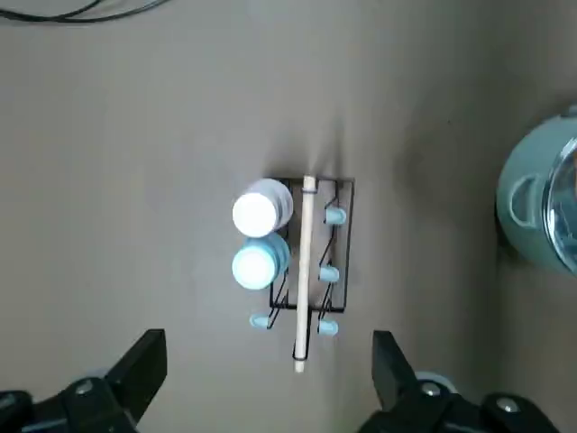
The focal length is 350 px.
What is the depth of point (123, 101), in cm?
59.4
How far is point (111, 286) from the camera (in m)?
0.643
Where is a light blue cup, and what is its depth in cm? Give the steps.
Position in the image: (263, 257)
Edge pixels: (244, 242), (275, 277)
Size in the image = √((275 − 244)² + (277 − 242)²) = 47 px
Physical size ≈ 5.8 cm
Depth = focal length × physical size / size in the image = 350 × 5.8 / 47 = 43.2 cm
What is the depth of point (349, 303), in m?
0.611
